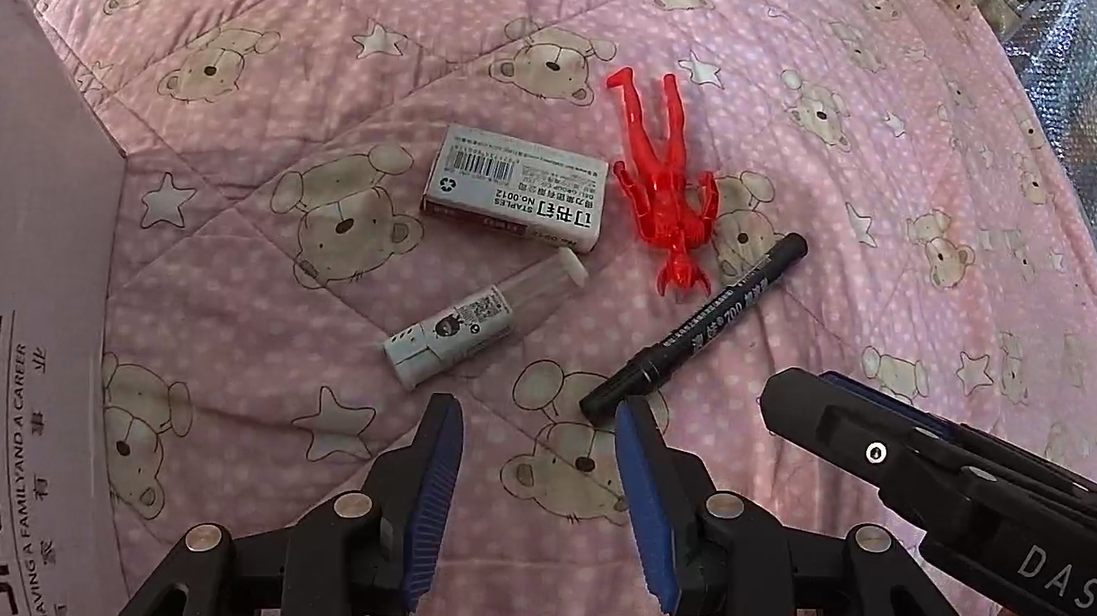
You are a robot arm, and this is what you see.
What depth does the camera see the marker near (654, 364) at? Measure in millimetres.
183 mm
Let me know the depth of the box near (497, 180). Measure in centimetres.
19.4 cm
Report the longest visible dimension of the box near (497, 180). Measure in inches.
2.7 in
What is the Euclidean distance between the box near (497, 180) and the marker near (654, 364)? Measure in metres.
0.091 m
